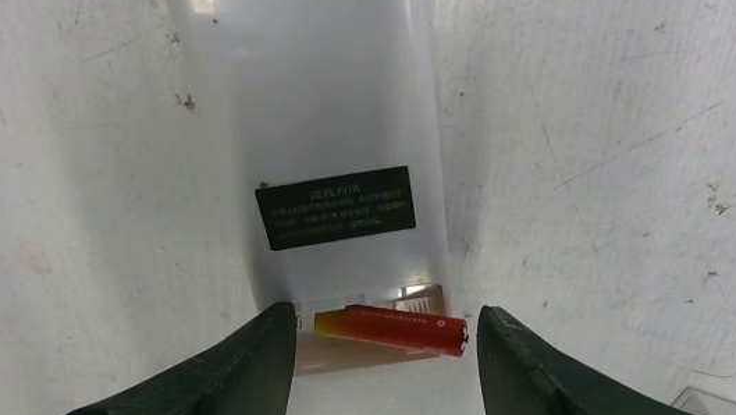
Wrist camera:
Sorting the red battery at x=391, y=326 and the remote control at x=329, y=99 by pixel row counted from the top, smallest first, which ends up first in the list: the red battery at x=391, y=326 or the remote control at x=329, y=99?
the remote control
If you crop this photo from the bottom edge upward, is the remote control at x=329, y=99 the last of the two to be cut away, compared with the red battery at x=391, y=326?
yes
